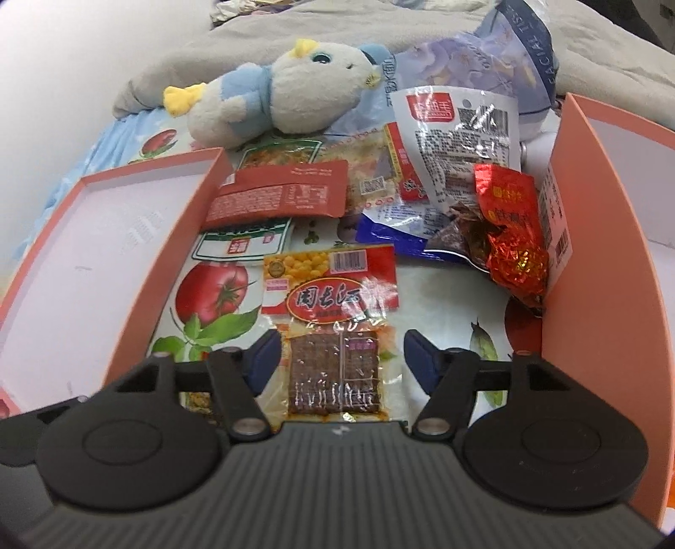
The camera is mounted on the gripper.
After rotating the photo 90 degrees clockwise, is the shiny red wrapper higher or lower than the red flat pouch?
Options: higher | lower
lower

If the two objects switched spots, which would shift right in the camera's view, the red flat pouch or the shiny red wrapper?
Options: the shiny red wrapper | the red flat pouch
the red flat pouch

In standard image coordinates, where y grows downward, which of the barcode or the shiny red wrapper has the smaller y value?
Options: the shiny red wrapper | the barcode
the barcode

